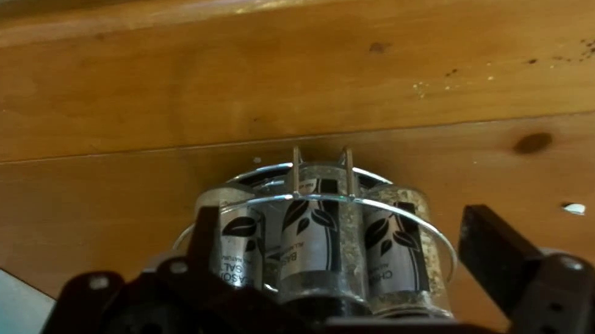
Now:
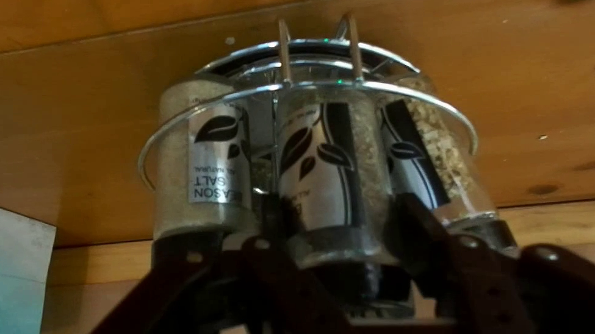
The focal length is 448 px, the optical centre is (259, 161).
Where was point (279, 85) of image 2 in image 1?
[291, 195]
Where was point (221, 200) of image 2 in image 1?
[237, 284]
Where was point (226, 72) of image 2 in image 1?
[251, 183]
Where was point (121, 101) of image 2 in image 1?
[163, 200]
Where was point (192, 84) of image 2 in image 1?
[223, 190]
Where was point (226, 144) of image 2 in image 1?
[245, 239]
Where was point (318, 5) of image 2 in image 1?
[327, 140]
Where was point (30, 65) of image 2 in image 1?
[99, 166]
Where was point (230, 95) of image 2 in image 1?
[252, 200]
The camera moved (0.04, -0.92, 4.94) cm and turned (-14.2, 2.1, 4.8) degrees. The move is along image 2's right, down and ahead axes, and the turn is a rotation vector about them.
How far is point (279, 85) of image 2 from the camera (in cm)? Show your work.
In image 1: (291, 195)
Lens distortion: small
Corrected for the turn = (291, 195) rotated by (14.2, -2.1, -4.8) degrees = (273, 81)
Parallax in x = 273 − 279 = -6 px, too small to triangulate
Depth by eye ≈ 18.3 cm
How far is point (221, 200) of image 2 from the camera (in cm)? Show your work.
In image 1: (237, 284)
Lens distortion: small
Corrected for the turn = (237, 284) rotated by (14.2, -2.1, -4.8) degrees = (227, 172)
Parallax in y = 172 − 200 = -28 px
Pixels from centre = 172 − 161 = 11 px
Depth = (focal length × move down − pixels from centre × move ahead) / parallax = (448 × (-0.92) − 11 × 4.94) / (-28) = (-412.16 − 54.34) / (-28) = -466.5 / (-28) = 16.7 cm
